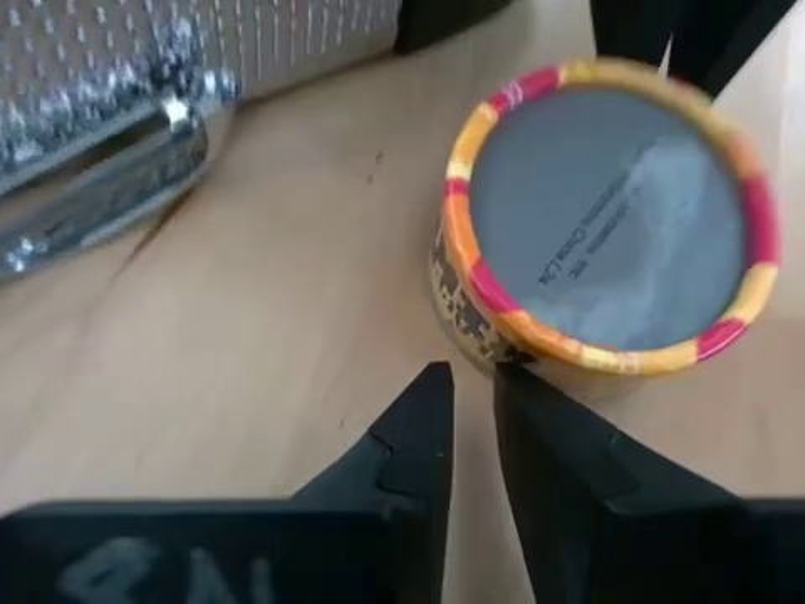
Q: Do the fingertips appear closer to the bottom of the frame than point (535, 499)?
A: no
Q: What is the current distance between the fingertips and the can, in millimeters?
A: 36
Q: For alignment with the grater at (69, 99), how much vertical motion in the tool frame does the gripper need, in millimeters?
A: up by 55
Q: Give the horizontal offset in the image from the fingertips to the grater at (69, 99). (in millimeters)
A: left by 80
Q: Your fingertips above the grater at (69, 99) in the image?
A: no
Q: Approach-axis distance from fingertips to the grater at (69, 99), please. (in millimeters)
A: 16
